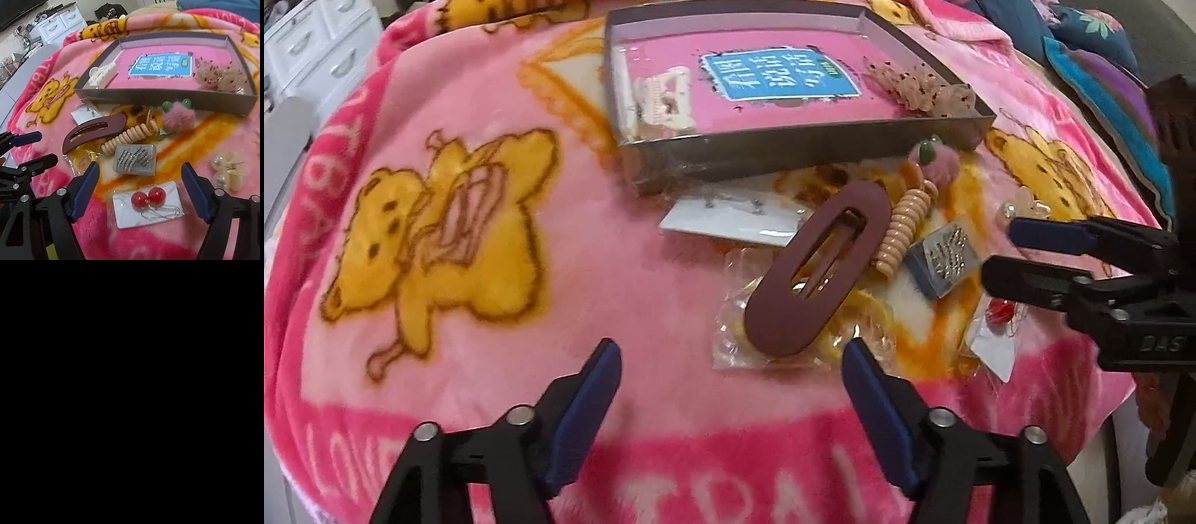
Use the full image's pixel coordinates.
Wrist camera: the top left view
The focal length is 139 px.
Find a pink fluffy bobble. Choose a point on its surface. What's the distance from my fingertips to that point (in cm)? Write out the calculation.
Where the fingertips would meet: pixel (141, 167), depth ≈ 12.9 cm
Pink fluffy bobble: pixel (178, 118), depth ≈ 15.2 cm
Ahead = object depth − fingertip depth = 15.2 − 12.9 = 2.3 cm
Right of the fingertips ≈ 4.1 cm
Down from the fingertips ≈ -4.8 cm
Straight-line distance = √(ahead² + right² + down²) = √(2.3² + 4.1² + (-4.8)²) = 6.7 cm
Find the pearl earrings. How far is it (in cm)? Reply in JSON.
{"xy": [227, 172], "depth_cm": 10.8}
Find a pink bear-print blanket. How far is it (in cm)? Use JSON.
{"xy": [243, 125], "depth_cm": 15.2}
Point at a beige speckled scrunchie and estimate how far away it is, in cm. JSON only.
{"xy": [220, 76], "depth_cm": 16.9}
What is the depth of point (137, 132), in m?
0.163
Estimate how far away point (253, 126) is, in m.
0.145
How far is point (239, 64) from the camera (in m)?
0.190
